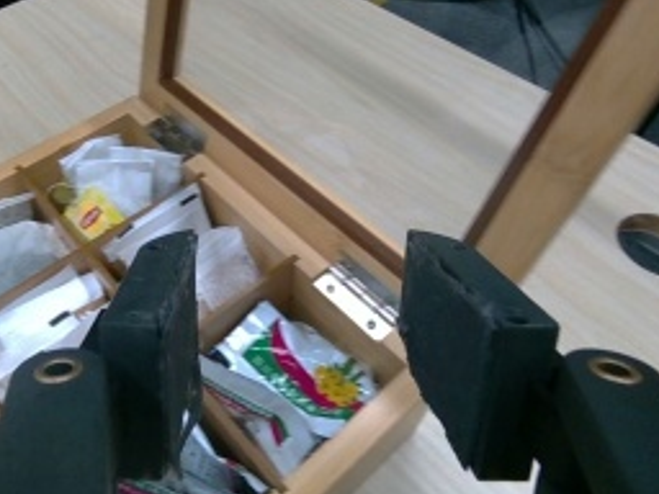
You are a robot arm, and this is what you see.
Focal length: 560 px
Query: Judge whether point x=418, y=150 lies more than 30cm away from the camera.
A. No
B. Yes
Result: A
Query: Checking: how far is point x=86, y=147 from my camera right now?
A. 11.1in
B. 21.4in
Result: A
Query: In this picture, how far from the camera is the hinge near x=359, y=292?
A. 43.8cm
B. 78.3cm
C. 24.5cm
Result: C
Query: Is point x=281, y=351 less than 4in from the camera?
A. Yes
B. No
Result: B
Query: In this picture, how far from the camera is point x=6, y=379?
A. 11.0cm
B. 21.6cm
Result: B
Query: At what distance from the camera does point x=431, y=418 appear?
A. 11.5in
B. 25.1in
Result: A
